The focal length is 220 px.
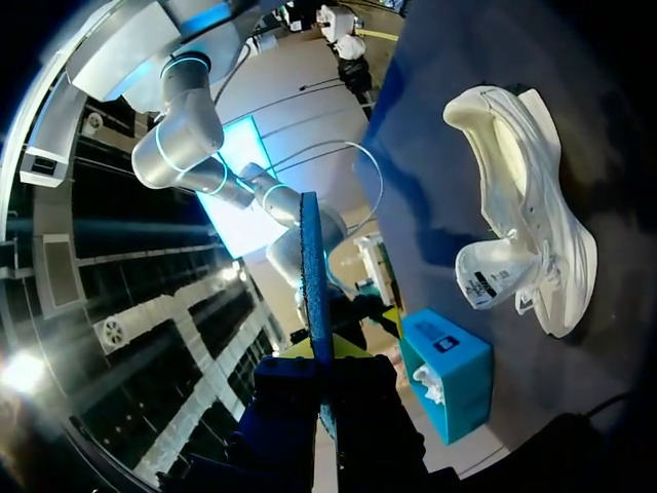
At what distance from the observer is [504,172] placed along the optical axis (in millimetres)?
160

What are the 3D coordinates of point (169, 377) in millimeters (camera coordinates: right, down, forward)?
(-3033, 2432, 2842)

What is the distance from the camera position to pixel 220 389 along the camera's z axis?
3.990 meters

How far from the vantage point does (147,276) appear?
136.40 inches

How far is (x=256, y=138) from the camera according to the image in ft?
4.541

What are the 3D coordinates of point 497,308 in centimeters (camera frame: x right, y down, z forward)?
(32.4, 10.8, 30.8)

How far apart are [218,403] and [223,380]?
2.256 ft

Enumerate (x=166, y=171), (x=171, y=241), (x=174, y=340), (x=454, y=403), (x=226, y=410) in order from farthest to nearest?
(x=171, y=241) → (x=226, y=410) → (x=174, y=340) → (x=454, y=403) → (x=166, y=171)

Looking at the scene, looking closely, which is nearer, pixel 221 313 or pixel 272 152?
pixel 272 152

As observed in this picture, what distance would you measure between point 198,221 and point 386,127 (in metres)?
6.937

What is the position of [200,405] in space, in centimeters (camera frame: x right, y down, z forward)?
(-266.6, 324.7, 314.8)

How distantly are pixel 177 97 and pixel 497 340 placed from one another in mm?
782

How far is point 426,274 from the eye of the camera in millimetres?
628

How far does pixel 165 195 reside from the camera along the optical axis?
15.932 ft

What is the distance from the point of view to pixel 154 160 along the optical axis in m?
0.268

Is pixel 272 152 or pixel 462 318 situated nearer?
pixel 462 318

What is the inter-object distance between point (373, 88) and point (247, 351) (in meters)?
6.948

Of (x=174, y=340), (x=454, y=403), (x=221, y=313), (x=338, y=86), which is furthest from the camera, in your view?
(x=221, y=313)

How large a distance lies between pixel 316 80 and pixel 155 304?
15.750ft

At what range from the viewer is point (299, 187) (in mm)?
2106

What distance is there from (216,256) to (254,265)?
474.7cm

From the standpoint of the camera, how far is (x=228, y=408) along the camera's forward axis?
3854 mm

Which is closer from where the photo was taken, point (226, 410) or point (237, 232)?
point (237, 232)
